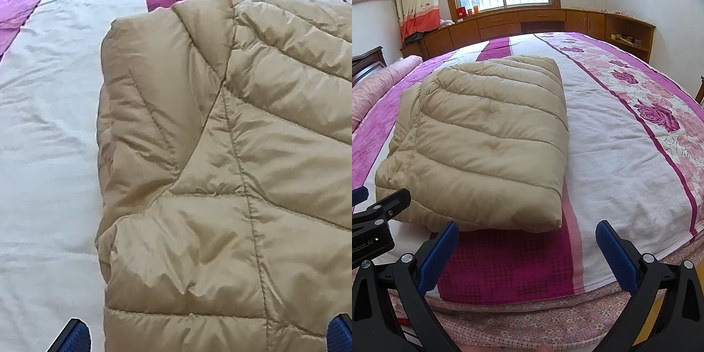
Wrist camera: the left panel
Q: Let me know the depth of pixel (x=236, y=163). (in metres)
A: 0.15 metres
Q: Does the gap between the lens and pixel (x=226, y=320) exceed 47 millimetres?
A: yes
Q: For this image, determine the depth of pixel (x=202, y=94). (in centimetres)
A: 16 centimetres
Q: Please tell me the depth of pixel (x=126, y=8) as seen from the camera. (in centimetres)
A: 58 centimetres
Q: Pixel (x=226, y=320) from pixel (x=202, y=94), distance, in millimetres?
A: 107 millimetres
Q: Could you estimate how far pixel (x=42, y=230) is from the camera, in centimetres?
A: 25 centimetres
